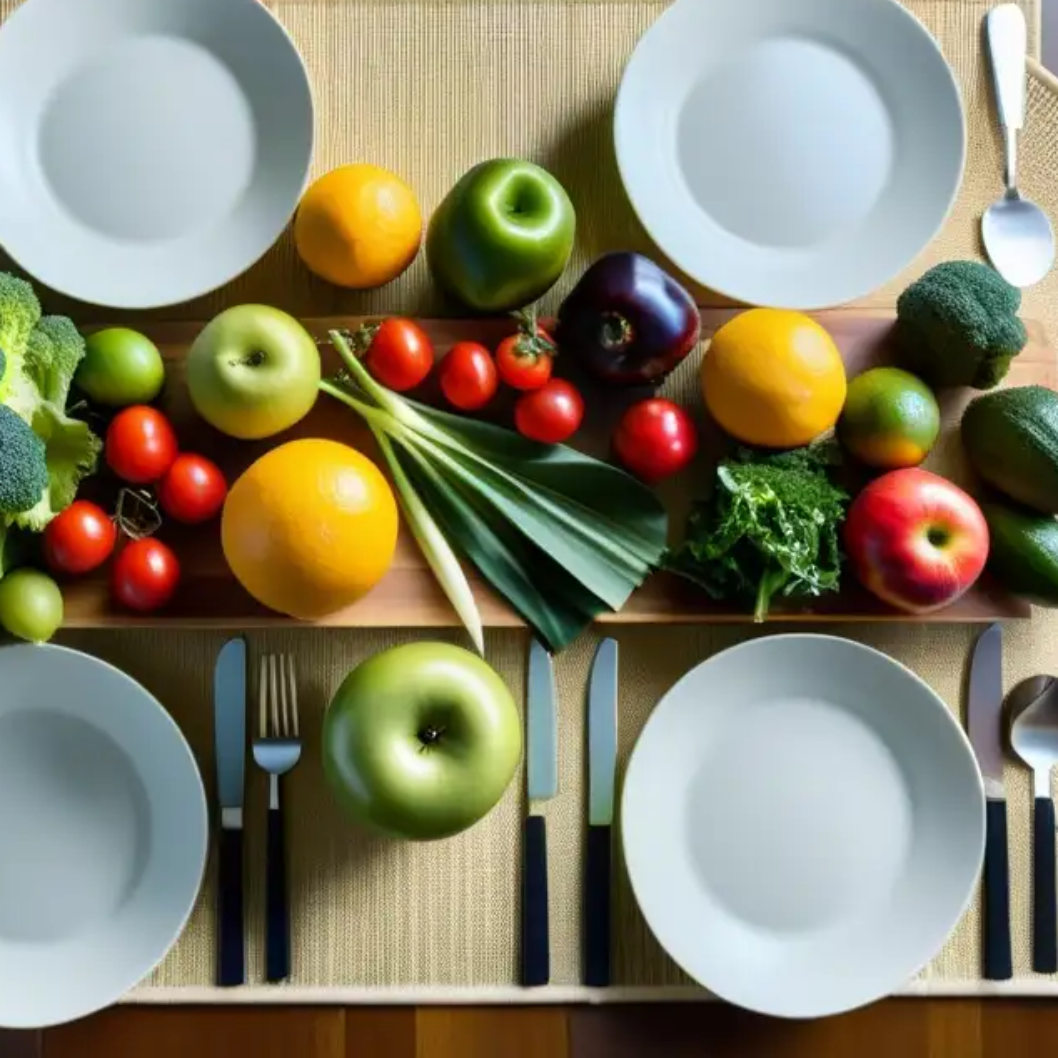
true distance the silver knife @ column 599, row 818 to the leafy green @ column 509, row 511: 228mm
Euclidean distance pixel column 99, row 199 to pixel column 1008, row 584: 692mm
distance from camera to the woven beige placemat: 1060mm
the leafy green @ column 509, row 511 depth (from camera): 991mm
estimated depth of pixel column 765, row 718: 1013mm
